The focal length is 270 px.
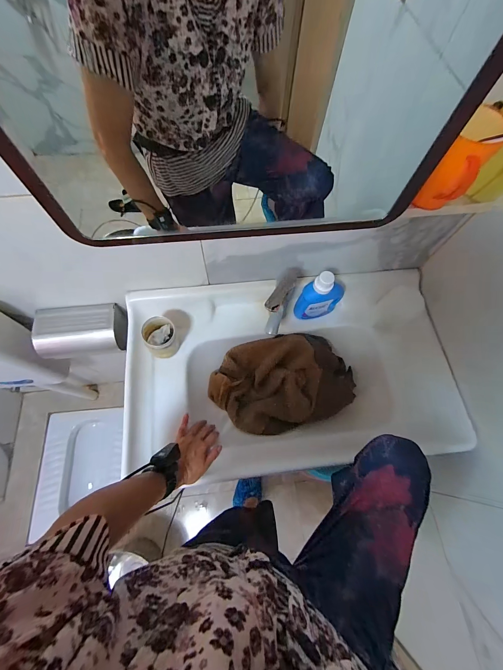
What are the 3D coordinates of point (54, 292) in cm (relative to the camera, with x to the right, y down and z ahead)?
(-51.7, -11.2, 71.7)

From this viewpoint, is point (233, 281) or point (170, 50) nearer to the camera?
point (170, 50)

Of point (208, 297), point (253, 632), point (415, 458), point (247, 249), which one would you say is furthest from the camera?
point (208, 297)

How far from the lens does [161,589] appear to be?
0.227 metres

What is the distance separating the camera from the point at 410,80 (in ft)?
2.319

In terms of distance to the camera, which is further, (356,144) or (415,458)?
(356,144)

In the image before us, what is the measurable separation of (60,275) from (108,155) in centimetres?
30.8

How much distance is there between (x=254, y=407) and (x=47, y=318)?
621 millimetres

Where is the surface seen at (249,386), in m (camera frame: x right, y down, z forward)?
(-0.005, 0.144, 0.760)

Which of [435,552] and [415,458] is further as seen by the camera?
[435,552]

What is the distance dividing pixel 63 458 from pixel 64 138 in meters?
2.052

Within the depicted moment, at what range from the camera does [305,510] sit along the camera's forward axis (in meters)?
1.245

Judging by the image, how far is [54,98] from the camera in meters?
1.692

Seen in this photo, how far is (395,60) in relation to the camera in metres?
0.747

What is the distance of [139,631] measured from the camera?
7.20 inches

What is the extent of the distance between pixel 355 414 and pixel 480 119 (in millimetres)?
633

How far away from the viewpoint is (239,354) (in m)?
0.787

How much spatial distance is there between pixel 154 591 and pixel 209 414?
500 mm

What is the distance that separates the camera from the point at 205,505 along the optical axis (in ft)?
4.244

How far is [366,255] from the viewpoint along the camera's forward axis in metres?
0.675

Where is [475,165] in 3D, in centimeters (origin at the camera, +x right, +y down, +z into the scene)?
(27.6, -20.8, 33.5)

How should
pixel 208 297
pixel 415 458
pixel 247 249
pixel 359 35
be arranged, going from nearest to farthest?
pixel 415 458 → pixel 247 249 → pixel 208 297 → pixel 359 35

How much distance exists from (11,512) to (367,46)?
228.4 centimetres
